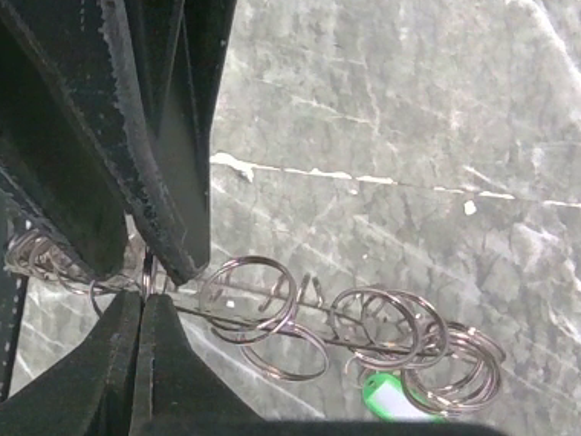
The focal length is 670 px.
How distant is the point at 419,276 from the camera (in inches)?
15.01

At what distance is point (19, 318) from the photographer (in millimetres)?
404

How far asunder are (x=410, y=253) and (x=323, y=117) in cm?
9.2

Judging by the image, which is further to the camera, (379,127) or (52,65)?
(379,127)

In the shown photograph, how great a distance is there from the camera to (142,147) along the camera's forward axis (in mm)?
104

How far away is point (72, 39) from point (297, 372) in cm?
32.0

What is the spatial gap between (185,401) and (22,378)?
14.32 inches

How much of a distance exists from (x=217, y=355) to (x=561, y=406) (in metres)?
0.181

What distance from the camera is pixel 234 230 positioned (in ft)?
1.296

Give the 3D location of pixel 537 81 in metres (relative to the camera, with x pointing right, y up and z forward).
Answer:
(0.129, 0.073, 0.385)

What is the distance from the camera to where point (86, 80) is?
9.2cm

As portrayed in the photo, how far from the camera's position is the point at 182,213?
0.401ft

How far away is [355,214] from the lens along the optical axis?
1.275 feet

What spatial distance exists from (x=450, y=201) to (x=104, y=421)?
1.074 feet

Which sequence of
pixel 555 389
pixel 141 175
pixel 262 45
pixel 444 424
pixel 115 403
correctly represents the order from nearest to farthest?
pixel 444 424, pixel 115 403, pixel 141 175, pixel 555 389, pixel 262 45

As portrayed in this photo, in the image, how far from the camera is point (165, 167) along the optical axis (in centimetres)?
11.4

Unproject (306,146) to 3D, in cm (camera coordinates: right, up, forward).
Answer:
(0.8, 4.2, 39.5)

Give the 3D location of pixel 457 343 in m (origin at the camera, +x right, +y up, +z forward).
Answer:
(0.086, -0.067, 0.372)

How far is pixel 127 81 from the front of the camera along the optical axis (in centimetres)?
9.4

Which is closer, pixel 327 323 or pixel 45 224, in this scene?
pixel 45 224

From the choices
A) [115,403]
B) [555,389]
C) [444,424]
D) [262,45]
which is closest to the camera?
[444,424]

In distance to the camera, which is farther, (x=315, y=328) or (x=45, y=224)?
(x=315, y=328)
